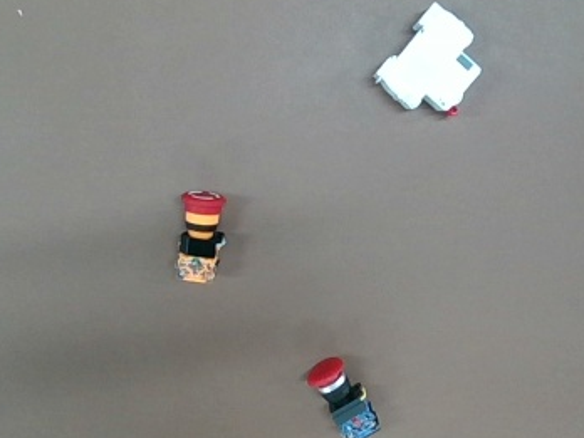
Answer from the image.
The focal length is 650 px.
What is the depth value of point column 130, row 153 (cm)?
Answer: Approximately 58.9 centimetres.
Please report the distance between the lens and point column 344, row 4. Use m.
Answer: 0.566 metres.
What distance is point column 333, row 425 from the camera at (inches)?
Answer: About 24.4 inches.
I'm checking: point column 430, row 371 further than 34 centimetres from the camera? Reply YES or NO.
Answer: YES.
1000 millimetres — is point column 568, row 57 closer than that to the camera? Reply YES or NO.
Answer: YES.
